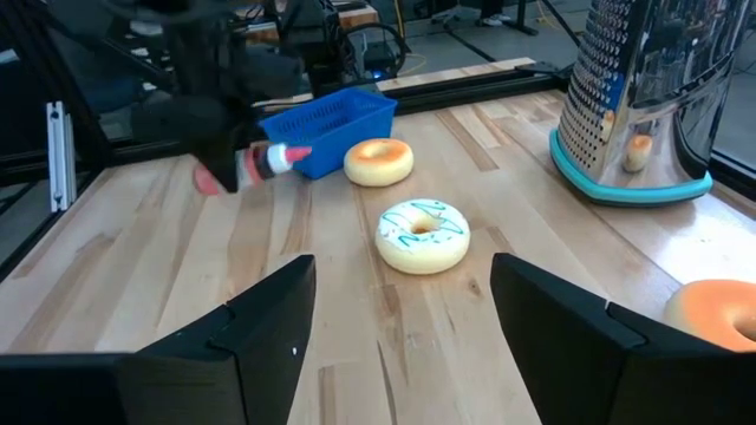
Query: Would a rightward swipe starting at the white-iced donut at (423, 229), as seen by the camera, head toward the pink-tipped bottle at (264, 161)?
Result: no
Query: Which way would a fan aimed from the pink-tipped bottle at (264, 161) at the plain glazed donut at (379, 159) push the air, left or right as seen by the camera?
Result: right
